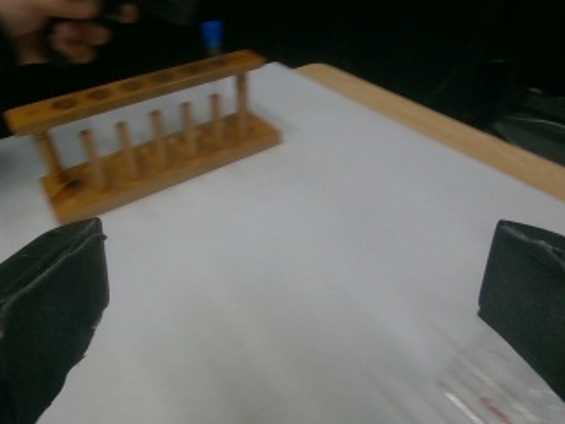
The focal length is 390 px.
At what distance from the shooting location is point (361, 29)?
57.58 inches

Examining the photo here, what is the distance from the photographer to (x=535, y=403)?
0.639 ft

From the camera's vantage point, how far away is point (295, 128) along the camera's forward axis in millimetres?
456

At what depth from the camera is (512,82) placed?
1.467 metres

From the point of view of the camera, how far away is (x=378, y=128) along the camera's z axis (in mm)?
462

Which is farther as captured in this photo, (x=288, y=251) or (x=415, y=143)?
(x=415, y=143)

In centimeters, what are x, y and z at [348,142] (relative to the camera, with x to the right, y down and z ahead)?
(7.3, -7.8, 43.6)

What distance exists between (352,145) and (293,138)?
6.5 cm

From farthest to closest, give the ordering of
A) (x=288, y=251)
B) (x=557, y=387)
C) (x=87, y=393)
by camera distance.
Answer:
(x=288, y=251) > (x=87, y=393) > (x=557, y=387)

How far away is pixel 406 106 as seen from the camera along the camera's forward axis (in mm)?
550

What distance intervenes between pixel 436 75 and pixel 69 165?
1.384 m

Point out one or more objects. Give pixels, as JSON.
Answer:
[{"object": "wooden rack", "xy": [143, 133]}]

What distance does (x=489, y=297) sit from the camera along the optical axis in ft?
0.295

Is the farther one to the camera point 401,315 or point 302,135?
point 302,135

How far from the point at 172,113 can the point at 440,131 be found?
0.339 metres

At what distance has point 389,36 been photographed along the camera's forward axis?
1.433m

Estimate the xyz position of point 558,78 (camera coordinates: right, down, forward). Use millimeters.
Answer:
(1294, -627, 1893)

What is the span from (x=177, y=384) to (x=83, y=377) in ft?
0.190
